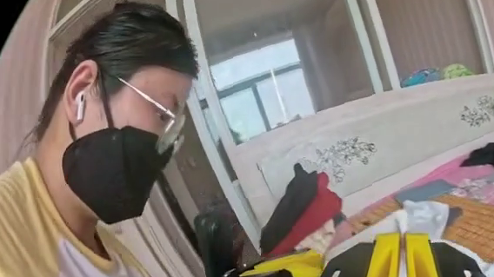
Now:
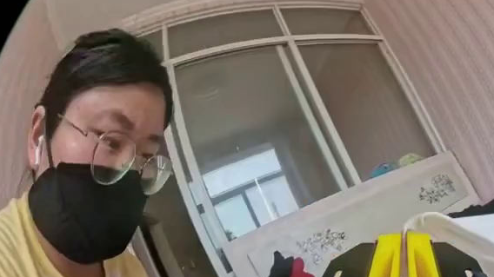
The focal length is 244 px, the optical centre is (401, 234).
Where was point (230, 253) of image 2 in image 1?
[235, 158]
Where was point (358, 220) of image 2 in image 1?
[391, 133]
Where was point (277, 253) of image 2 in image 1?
[297, 167]
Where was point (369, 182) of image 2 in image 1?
[408, 90]
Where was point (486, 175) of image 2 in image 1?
out of view
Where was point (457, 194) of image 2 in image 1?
out of view
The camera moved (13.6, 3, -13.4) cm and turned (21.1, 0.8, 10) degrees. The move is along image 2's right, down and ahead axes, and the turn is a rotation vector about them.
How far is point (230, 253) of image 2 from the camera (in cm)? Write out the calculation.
Same point in image 1: (235, 158)
Lens distortion: too large to triangulate
Depth by eye ≈ 104.6 cm
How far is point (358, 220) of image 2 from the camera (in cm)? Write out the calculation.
Same point in image 1: (391, 133)
Lens distortion: too large to triangulate
Depth by eye ≈ 142.2 cm
